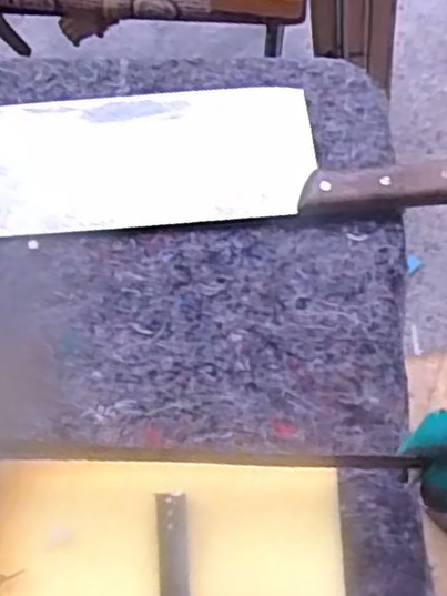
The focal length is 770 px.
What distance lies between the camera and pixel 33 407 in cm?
47.6

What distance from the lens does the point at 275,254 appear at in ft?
1.73

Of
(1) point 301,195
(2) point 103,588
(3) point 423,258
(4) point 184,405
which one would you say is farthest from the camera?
(3) point 423,258

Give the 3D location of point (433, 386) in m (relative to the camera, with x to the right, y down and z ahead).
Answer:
(0.323, 0.137, 1.185)

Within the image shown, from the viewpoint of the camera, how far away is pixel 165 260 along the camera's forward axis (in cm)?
52.1

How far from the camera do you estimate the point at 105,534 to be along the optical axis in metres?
0.42

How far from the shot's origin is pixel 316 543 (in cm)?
42.4

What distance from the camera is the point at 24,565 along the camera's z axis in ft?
1.34

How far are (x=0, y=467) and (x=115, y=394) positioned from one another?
9.2 cm

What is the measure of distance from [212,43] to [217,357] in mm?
964

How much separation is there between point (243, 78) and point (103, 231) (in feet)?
0.53

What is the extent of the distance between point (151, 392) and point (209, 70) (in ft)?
0.82

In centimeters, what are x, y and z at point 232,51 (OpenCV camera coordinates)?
(1.5, -42.4, 135.2)

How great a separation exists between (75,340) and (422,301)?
821mm

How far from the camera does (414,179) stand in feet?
1.74

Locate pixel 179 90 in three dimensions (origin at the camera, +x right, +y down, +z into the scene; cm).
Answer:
(-3.3, -15.1, 57.0)

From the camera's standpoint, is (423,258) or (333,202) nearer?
(333,202)

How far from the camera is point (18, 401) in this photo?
0.48m

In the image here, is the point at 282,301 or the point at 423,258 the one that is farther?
the point at 423,258

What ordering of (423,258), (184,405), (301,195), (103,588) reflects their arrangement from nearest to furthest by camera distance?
(103,588)
(184,405)
(301,195)
(423,258)

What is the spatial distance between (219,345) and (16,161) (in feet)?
0.64

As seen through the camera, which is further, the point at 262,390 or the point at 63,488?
the point at 262,390

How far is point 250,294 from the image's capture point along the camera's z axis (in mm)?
515
